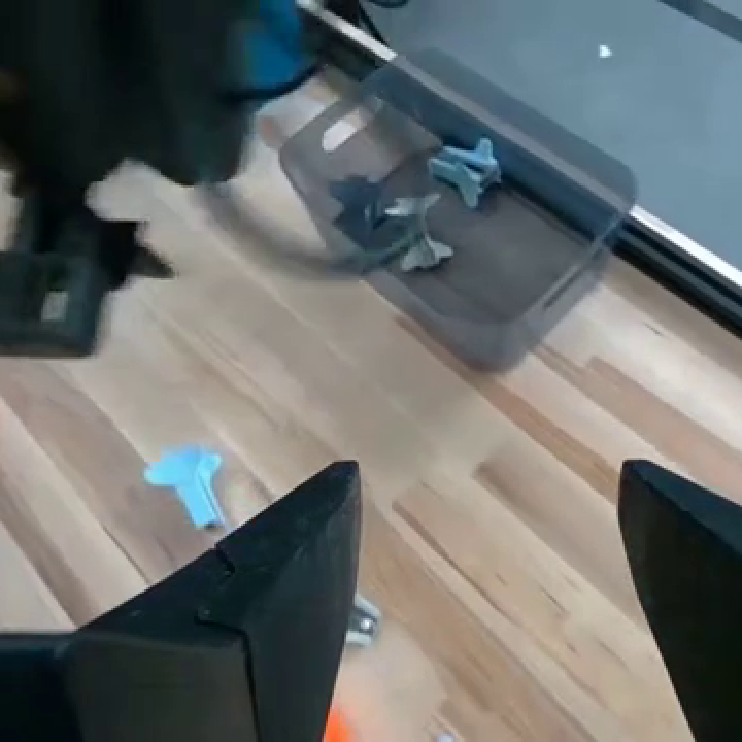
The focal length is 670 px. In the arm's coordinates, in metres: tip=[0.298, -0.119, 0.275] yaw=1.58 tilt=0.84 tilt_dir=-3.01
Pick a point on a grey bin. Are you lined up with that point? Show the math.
Grey bin: pixel (491, 299)
Going straight down, the gripper lands at: (526, 651)
Offset right in the picture ~ -0.012 m
Offset up in the picture ~ 0.223 m
Picture right, in the arm's axes = (cos(yaw), sin(yaw)) = (cos(1.58), sin(1.58)) = (-0.009, 1.000)
Picture up, in the arm's axes = (-sin(yaw), cos(yaw)) = (-1.000, -0.009)
Move = offset right * picture right + offset up * picture up = -0.012 * (-0.009, 1.000) + 0.223 * (-1.000, -0.009) = (-0.223, -0.014) m
New position = tip + move = (0.298, -0.119) + (-0.223, -0.014) = (0.075, -0.133) m
Distance to move = sqrt((-0.223)**2 + (-0.014)**2) = 0.223 m
Lined up (within 0.02 m)? 0.223 >= 0.02, so no
